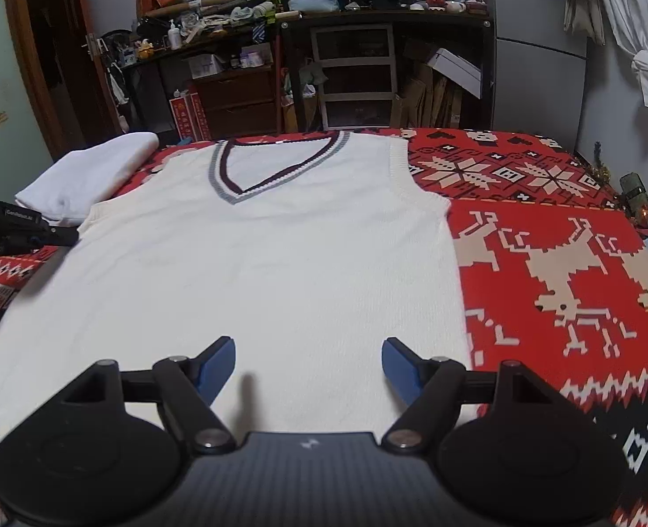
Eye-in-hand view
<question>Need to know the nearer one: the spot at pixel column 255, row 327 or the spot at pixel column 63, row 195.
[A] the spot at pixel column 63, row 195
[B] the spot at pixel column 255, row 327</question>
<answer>[B] the spot at pixel column 255, row 327</answer>
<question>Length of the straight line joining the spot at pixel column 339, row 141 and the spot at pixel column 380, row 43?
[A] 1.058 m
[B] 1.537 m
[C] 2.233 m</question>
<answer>[B] 1.537 m</answer>
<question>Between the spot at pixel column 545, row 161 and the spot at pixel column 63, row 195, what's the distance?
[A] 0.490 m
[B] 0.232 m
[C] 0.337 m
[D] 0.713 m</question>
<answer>[D] 0.713 m</answer>
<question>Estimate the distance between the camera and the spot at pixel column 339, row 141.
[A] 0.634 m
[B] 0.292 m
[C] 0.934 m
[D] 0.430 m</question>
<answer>[D] 0.430 m</answer>
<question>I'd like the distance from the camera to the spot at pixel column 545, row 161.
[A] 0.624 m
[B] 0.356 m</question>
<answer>[B] 0.356 m</answer>
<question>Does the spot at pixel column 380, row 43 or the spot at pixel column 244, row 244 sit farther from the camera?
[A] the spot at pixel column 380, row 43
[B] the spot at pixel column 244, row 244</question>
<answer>[A] the spot at pixel column 380, row 43</answer>
